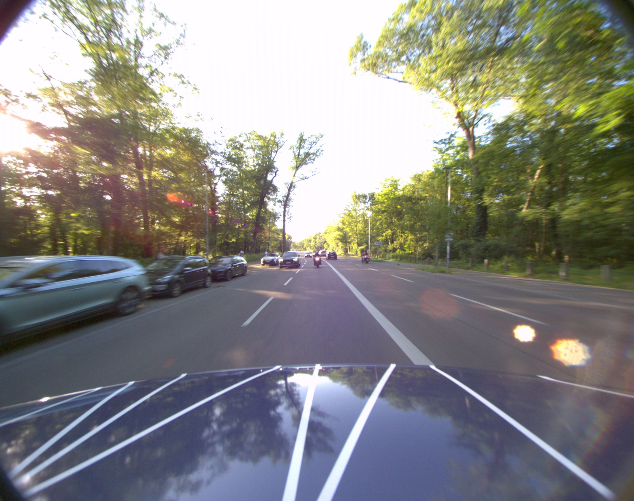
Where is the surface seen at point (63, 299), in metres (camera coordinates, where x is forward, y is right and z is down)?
(4.41, -5.05, 0.92)

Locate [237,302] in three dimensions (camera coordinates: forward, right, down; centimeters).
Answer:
(778, -284, 172)

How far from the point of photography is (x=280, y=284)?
11669mm

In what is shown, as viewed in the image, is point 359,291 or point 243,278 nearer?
point 359,291

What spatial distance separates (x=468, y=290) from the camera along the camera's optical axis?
891cm

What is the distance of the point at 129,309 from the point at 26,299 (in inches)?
85.4

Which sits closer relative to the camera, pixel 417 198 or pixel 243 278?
pixel 243 278

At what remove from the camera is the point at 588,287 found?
31.2ft

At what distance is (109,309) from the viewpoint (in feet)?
17.7

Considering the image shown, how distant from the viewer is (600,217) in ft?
39.9

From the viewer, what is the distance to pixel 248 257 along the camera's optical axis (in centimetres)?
3303

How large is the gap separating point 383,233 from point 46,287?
166 ft

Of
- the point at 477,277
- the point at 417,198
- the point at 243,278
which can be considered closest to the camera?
the point at 477,277

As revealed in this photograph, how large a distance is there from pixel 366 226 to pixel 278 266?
47.9 metres

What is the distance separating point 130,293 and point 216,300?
104 inches

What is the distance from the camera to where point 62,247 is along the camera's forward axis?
16.8 meters

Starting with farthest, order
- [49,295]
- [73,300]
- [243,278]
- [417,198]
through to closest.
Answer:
[417,198], [243,278], [73,300], [49,295]

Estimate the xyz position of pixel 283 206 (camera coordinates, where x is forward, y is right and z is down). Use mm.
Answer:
(42565, -6693, -8796)

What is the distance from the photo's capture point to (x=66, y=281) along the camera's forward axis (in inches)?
187

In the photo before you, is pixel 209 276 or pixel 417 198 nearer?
pixel 209 276

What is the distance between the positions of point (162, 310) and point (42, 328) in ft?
9.60

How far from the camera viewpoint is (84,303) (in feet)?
15.7

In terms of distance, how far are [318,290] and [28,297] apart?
760 cm
